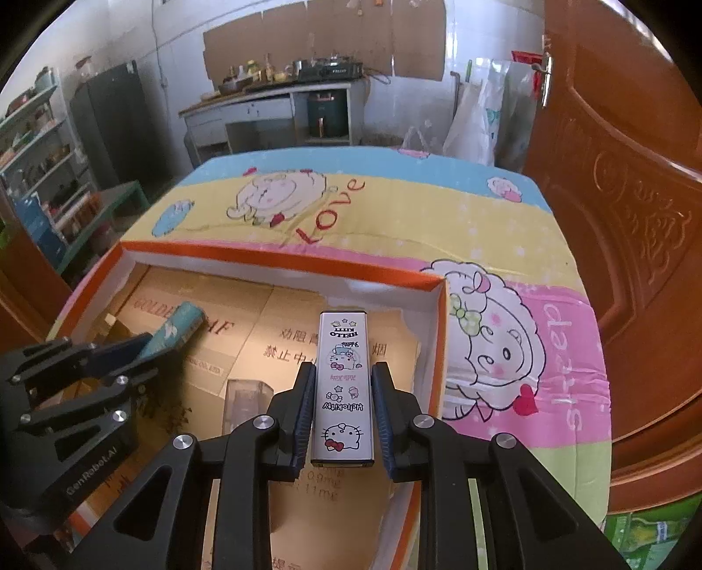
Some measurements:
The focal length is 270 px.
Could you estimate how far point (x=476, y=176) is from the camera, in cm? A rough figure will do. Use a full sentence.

Seen from the camera, point (x=476, y=176) lies at a depth of 29 centimetres.

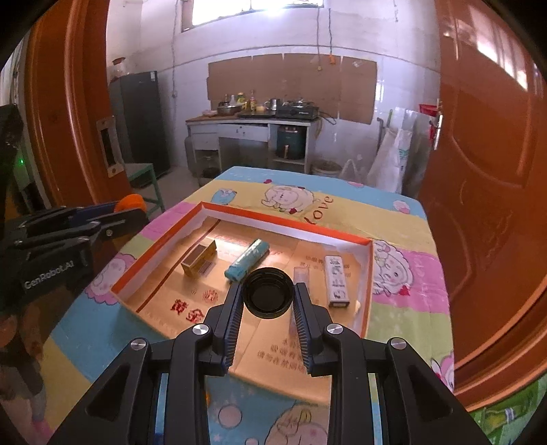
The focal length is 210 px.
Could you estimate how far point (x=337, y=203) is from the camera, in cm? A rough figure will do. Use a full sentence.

Seen from the camera, point (x=337, y=203) lies at a depth of 42 centimetres.

